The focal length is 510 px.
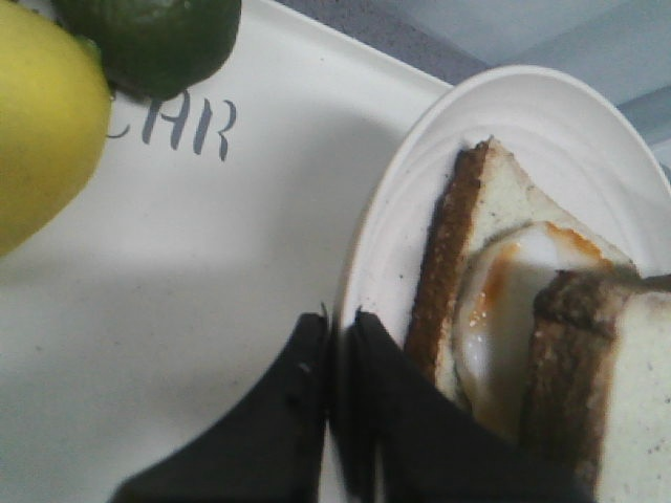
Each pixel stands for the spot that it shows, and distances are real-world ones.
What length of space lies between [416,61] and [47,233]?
0.27 m

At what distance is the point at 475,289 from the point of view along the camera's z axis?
0.16 metres

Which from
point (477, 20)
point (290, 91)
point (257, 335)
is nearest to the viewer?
point (257, 335)

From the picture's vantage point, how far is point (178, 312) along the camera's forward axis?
0.19 meters

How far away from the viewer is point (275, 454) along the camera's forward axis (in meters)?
0.07

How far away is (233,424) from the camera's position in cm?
7.4

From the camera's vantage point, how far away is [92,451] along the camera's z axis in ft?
0.53

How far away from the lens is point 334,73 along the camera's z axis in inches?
11.26

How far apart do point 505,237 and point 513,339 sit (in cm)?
3.3

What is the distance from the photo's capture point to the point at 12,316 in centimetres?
15.5

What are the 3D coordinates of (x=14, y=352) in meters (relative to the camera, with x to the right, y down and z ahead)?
(-0.095, 0.037, 0.153)

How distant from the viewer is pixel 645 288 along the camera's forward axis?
5.58 inches

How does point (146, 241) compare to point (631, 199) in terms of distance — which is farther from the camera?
point (631, 199)

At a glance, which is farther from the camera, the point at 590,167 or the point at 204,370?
the point at 590,167

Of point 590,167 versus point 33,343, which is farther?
point 590,167

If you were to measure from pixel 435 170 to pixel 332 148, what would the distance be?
4.06 inches

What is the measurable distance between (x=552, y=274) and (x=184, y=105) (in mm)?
156

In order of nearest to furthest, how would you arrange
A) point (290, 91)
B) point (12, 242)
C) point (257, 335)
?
point (12, 242)
point (257, 335)
point (290, 91)

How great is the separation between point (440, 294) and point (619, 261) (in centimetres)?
7.1

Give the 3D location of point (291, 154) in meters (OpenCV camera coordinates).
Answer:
(-0.022, -0.036, 0.249)

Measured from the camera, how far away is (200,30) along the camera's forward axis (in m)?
0.17

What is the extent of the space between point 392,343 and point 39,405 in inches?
4.51

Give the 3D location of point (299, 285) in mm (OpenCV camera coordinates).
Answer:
(-17, 26, 231)
